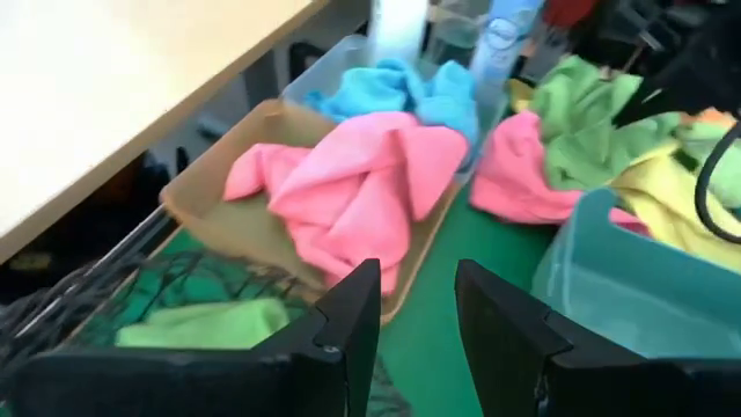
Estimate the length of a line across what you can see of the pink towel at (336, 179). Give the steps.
Actual size ≈ 18.7 cm
Edge pixels: (272, 145), (415, 221)
Size in the image = sqrt((415 - 272)^2 + (221 - 145)^2) = 162 px
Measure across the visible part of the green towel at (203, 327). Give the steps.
Actual size ≈ 13.6 cm
Edge pixels: (117, 335), (288, 320)
Size in the image = sqrt((288 - 117)^2 + (335 - 320)^2) = 172 px
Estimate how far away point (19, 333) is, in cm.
24.6
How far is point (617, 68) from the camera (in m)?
0.548
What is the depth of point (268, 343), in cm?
6.2
